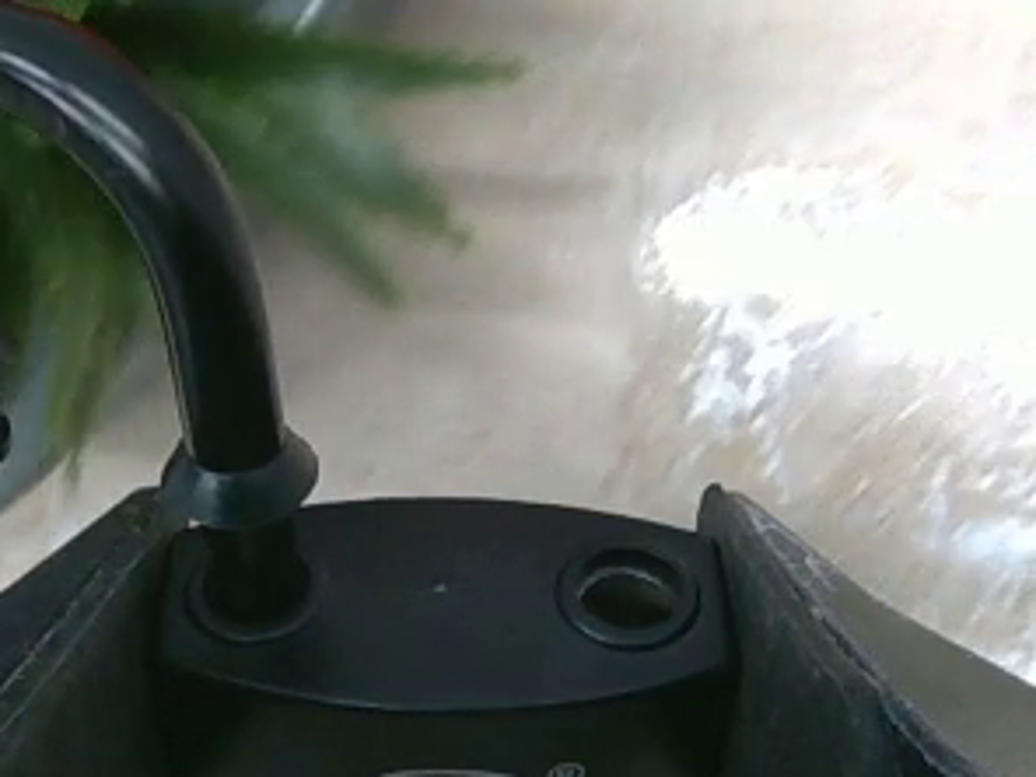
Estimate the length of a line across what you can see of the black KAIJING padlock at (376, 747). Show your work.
True span ≈ 4.8 cm
Edge pixels: (169, 747), (719, 747)
Apparent span = 719 - 169 = 550 px
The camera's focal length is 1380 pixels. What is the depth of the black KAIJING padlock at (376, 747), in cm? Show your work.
Depth = focal length * true span / apparent span = 1380 * 4.8 / 550 = 12.0 cm
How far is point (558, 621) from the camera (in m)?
0.120
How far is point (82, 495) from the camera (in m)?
0.249
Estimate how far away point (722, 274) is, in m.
0.222
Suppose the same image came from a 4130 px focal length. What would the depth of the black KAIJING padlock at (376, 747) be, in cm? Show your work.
Depth = focal length * true span / apparent span = 4130 * 4.8 / 550 = 36.0 cm
